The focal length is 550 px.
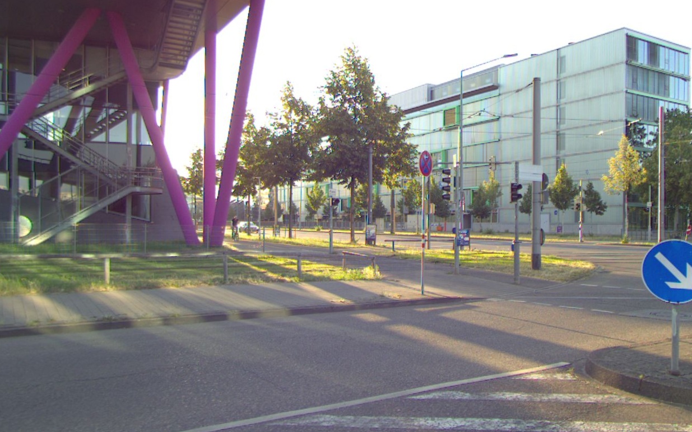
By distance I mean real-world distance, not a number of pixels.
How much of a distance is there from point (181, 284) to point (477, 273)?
9.16m

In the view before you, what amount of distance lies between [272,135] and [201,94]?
49.9 feet

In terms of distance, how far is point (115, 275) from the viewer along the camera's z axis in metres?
14.5

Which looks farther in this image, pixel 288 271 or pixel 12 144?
pixel 12 144

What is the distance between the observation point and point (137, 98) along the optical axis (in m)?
29.7

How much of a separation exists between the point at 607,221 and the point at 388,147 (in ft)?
160

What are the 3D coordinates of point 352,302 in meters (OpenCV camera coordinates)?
(0.13, 1.67, 11.08)

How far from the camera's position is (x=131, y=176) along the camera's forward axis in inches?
1302

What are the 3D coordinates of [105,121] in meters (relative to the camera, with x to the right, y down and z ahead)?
(-14.76, -5.56, 34.04)

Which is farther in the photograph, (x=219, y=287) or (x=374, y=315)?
(x=219, y=287)

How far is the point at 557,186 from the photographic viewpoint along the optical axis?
52.9 metres

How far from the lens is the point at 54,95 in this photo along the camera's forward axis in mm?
28315

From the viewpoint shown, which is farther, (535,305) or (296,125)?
(296,125)

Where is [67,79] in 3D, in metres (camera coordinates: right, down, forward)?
(-14.38, -6.77, 28.72)

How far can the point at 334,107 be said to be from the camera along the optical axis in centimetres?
3628

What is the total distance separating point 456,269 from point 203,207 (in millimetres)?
17876

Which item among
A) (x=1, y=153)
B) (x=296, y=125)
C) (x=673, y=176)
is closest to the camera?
(x=1, y=153)

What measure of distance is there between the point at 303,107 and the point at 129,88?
19.8m

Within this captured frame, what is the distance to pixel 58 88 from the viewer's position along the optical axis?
1166 inches

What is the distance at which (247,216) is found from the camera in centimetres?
5688

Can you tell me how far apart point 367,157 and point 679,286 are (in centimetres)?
3080

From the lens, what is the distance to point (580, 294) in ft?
41.5

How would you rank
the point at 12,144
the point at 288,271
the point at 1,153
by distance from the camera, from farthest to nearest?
1. the point at 1,153
2. the point at 12,144
3. the point at 288,271
